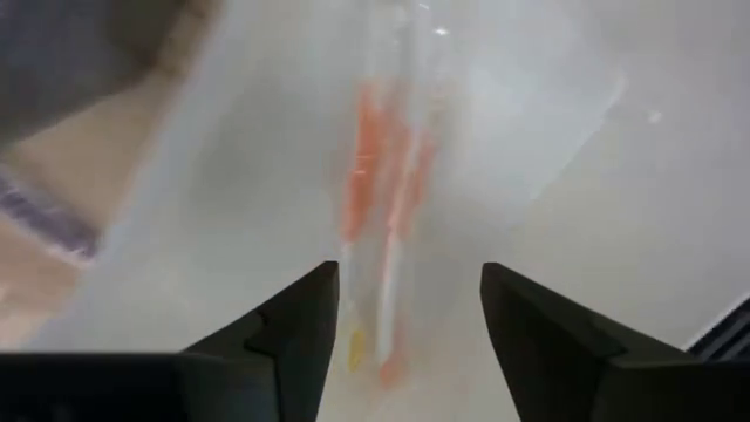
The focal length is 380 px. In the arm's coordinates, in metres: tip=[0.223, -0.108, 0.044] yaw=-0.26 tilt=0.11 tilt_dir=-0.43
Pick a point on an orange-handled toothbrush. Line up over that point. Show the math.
Orange-handled toothbrush: at (361, 188)
Where the gripper would land: (387, 210)
Gap right in the picture ≈ -0.011 m
Gap up in the picture ≈ 0.010 m
Picture right, in the arm's axes = (cos(yaw), sin(yaw)) = (cos(-0.26), sin(-0.26)) = (0.966, -0.257)
Picture up, in the arm's axes = (-sin(yaw), cos(yaw)) = (0.257, 0.966)
Move = gap right * picture right + gap up * picture up = -0.011 * (0.966, -0.257) + 0.010 * (0.257, 0.966) = (-0.008, 0.012) m
Goal = tip + move = (0.223, -0.108) + (-0.008, 0.012) = (0.215, -0.096) m
Distance to move = sqrt((-0.008)^2 + 0.012^2) = 0.014 m
Lined up already (within 0.02 m)? 0.014 < 0.02, so yes
